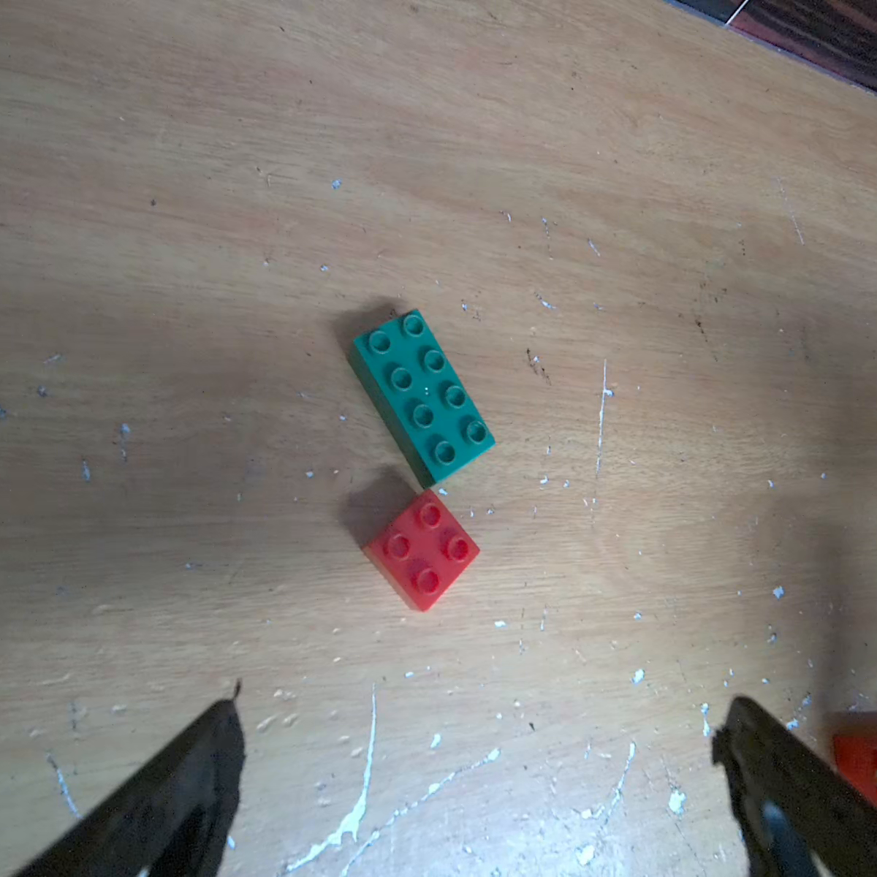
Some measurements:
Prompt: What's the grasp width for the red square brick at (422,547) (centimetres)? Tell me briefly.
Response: Just about 3.3 centimeters.

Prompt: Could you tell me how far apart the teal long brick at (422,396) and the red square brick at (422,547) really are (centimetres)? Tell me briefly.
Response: Roughly 5.8 centimeters.

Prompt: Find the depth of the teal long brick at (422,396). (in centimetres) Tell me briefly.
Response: It's about 20.4 centimeters away.

